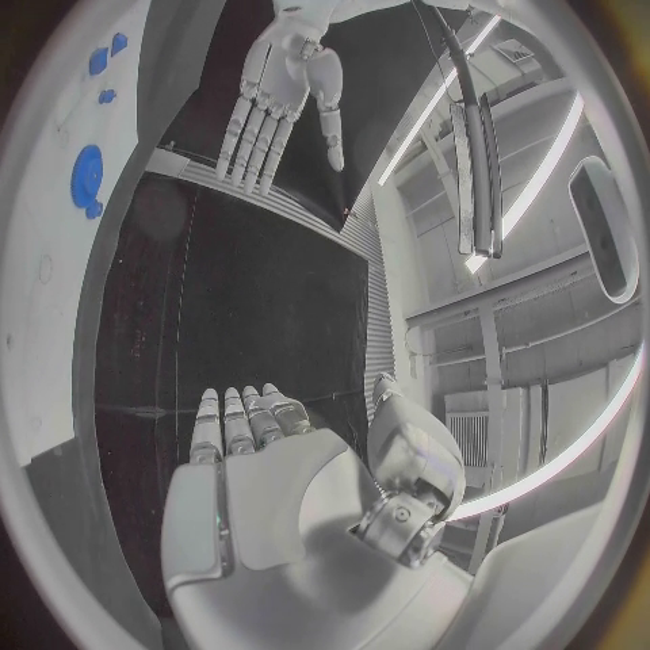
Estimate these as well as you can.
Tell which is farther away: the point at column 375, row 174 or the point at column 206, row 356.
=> The point at column 375, row 174
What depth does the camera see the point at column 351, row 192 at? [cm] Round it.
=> Roughly 105 centimetres
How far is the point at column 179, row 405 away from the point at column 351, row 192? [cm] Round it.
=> Roughly 130 centimetres
